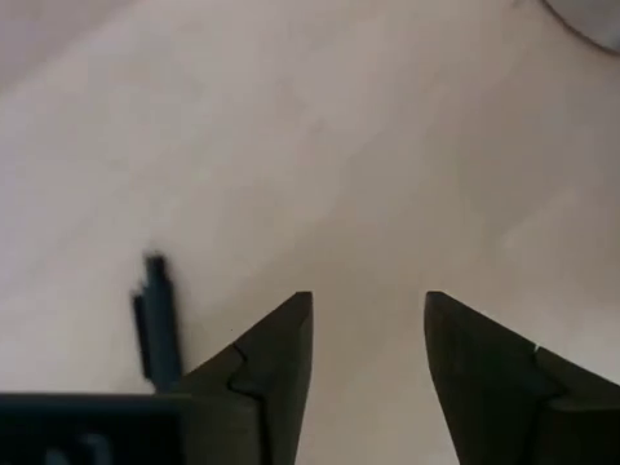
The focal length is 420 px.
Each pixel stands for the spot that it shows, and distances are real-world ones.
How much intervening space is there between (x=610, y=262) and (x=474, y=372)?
13.2 centimetres

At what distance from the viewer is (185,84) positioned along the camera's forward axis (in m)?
0.138

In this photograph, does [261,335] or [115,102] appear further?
[115,102]

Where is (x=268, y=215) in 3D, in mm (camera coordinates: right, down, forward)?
(-14, -6, 143)

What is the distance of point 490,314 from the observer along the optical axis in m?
0.157

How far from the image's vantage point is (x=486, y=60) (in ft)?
0.501

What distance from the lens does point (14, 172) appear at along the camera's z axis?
0.131 m

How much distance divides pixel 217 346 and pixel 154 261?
0.036 metres

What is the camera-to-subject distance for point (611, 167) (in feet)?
0.531

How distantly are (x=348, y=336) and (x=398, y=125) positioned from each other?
3.04 inches

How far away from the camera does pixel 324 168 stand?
5.73 inches

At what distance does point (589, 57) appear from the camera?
0.521 feet

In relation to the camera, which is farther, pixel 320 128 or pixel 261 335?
pixel 320 128

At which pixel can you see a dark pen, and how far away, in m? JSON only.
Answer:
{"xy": [158, 322], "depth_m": 0.136}

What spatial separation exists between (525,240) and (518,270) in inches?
0.46

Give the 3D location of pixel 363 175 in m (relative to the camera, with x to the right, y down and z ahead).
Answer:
(0.019, -0.020, 0.148)

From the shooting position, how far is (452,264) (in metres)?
0.154
